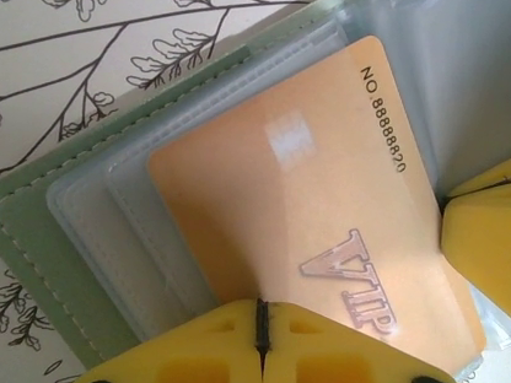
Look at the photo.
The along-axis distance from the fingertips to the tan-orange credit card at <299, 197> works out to 1.5 cm.
